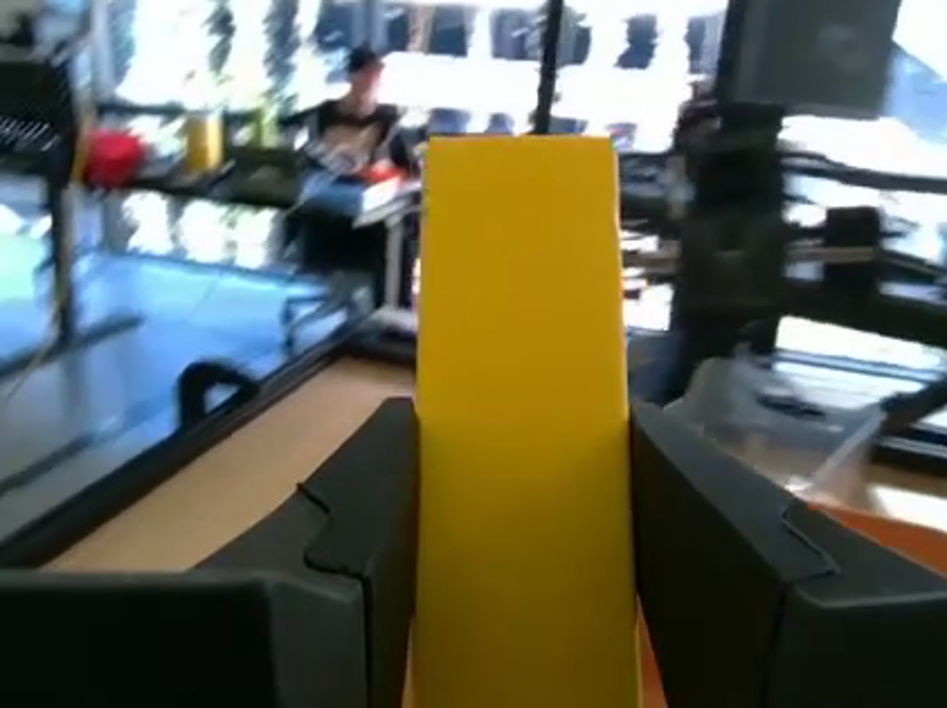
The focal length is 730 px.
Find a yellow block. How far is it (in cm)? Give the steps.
Location: (525, 641)
Endpoints: (421, 422), (626, 422)
Span in pixels = 626 - 421 = 205 px
Real span: about 2.7 cm
Distance from the camera = focal length * real span / span in pixels = 730 * 2.7 / 205 = 9.6 cm
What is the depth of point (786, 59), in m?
1.02
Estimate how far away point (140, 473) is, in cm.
51.0
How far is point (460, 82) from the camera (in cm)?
351.9
